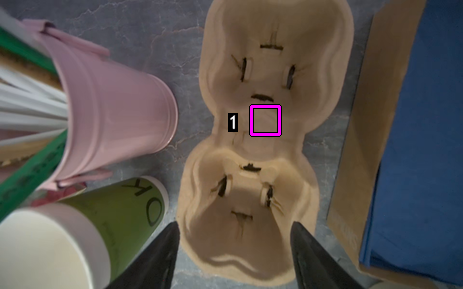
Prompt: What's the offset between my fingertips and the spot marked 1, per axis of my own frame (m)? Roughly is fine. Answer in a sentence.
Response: Head 0.03m right, 0.04m up and 0.05m forward.

